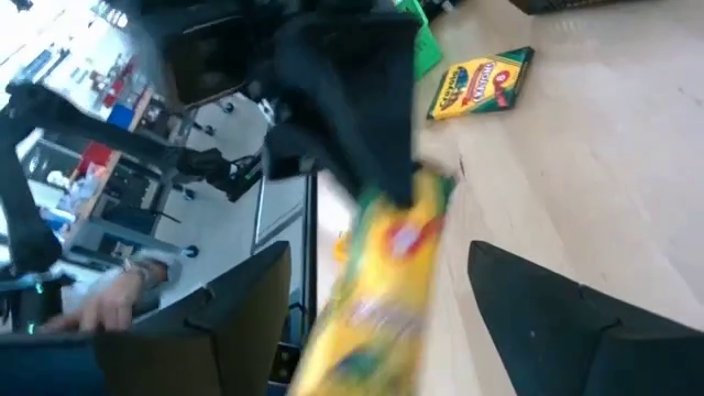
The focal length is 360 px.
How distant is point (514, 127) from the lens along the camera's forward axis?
33.6 cm

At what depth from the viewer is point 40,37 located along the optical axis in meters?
3.761

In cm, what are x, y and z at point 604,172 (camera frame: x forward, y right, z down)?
(25.9, 18.5, -1.7)

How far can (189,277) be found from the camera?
10.941 feet

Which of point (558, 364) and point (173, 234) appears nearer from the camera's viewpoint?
point (558, 364)

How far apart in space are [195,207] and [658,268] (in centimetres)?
425.0

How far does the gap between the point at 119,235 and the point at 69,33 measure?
2405mm

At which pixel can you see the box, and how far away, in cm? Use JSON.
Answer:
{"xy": [374, 297], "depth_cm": 12.3}

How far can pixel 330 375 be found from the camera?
0.378ft

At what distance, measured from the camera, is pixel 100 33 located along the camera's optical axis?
3.940 meters

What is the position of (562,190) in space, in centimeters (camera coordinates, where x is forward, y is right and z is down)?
(27.6, 16.5, -0.4)

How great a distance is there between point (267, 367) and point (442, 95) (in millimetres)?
391

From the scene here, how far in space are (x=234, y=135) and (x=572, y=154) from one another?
3.959 meters

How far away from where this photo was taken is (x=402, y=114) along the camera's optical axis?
144mm

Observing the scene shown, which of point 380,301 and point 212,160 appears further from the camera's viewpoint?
point 212,160

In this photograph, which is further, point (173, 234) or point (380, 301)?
point (173, 234)

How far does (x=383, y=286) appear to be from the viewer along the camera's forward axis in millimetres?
124

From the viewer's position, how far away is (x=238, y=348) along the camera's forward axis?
6.8 centimetres
